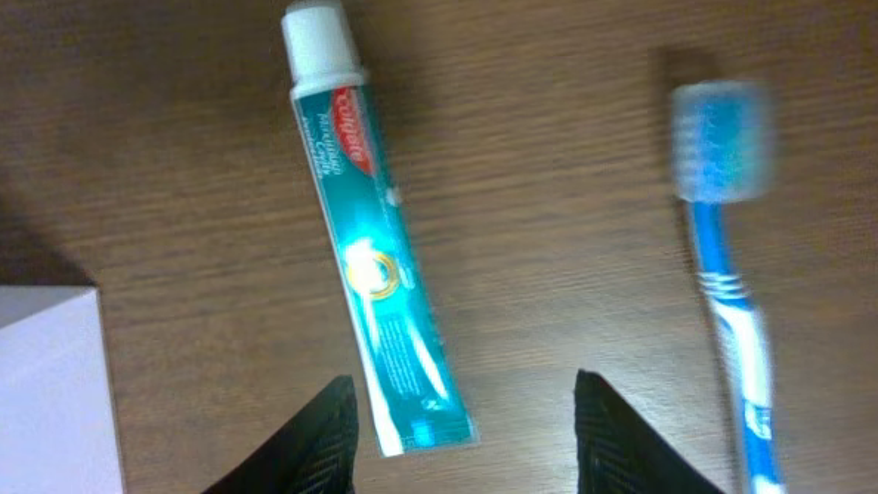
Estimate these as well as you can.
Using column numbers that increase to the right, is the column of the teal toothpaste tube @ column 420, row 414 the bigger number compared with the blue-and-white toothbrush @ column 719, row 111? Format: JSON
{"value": "no"}
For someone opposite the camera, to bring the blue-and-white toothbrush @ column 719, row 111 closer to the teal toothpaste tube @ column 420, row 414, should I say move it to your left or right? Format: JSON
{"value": "right"}
